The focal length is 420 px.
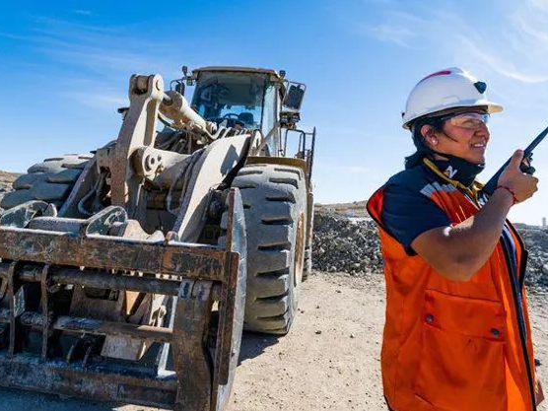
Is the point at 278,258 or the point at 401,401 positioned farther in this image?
the point at 278,258

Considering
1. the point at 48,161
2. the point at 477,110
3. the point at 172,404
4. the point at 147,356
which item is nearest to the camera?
the point at 477,110

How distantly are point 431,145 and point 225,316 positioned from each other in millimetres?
1250

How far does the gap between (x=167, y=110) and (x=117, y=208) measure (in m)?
1.49

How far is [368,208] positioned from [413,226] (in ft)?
1.01

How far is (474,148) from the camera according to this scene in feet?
5.54

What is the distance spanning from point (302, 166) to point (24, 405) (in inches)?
127

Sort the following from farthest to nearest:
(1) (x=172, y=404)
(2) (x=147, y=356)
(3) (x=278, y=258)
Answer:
(3) (x=278, y=258), (2) (x=147, y=356), (1) (x=172, y=404)

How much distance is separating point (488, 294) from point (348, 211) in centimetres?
2296

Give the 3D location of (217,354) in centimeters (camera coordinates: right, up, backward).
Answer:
(-28, -73, -208)

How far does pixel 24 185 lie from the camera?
13.6ft

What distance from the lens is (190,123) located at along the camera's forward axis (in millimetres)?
4253

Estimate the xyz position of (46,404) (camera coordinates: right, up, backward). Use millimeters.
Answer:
(-1469, -1289, -2794)

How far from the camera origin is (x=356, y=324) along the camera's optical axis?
5043 mm

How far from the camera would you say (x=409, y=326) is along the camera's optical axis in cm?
160

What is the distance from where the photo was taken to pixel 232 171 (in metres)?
4.13

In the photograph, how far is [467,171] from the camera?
1699mm

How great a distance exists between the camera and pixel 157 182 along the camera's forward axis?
357 cm

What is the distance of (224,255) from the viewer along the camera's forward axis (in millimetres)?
2127

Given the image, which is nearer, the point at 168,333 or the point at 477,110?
the point at 477,110

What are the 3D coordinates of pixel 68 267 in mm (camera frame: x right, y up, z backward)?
(-1134, -343, -2380)

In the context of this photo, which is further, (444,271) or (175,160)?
(175,160)

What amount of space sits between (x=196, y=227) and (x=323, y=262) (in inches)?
223
